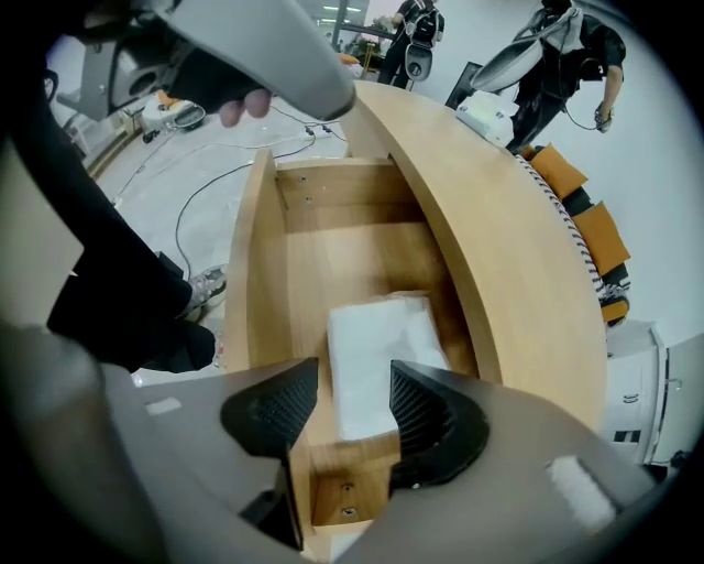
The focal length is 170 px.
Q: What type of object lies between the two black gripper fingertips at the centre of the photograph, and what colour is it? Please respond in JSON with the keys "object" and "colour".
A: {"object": "flat folded item resembling a packet of tissues or a cloth", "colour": "white"}
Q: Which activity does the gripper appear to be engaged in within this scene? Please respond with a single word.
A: Grasping
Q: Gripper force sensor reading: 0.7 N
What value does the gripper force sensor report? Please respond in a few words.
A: 0.7 N
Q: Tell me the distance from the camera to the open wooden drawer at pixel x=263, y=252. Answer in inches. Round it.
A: 5 inches
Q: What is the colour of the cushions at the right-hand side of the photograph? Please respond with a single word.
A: Orange
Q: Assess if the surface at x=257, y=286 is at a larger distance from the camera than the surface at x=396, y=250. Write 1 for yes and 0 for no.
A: 0
